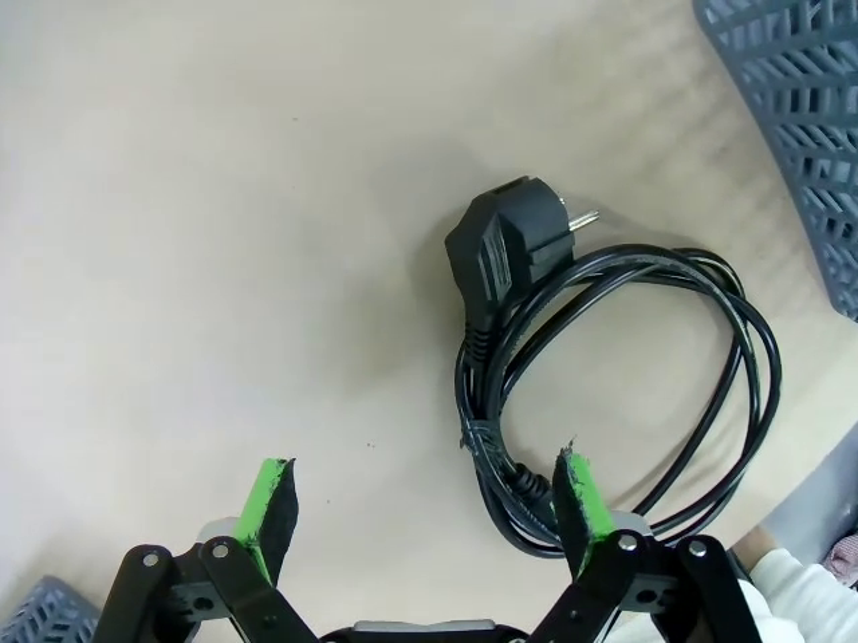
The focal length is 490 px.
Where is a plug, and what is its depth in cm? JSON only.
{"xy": [514, 237], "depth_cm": 15.0}
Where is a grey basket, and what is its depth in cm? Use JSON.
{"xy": [787, 52], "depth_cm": 12.3}
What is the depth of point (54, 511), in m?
0.211
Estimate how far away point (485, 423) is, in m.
0.189
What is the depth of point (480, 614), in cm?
24.9
